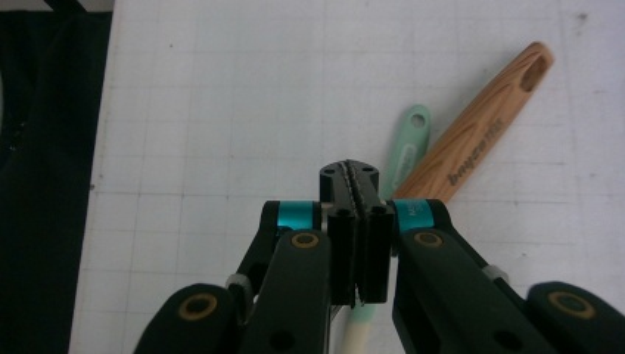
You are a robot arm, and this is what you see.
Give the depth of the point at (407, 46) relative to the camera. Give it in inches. 6.7in
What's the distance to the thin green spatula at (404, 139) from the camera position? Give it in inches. 6.1in
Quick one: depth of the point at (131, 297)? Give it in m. 0.158m
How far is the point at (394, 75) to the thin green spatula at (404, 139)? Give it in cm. 3.7cm
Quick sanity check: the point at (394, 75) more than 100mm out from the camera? Yes
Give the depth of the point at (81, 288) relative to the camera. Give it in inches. 6.3in
